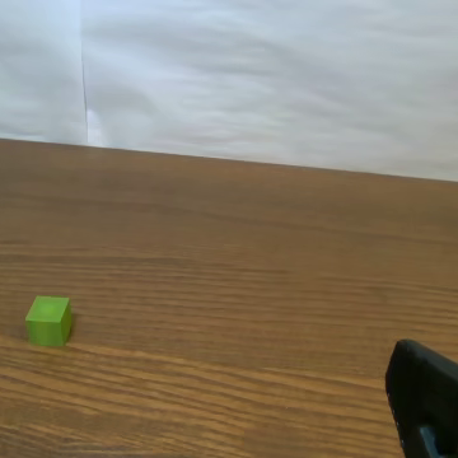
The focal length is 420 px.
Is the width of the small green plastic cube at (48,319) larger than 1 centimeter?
Yep
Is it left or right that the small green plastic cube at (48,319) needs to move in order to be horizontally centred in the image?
Right
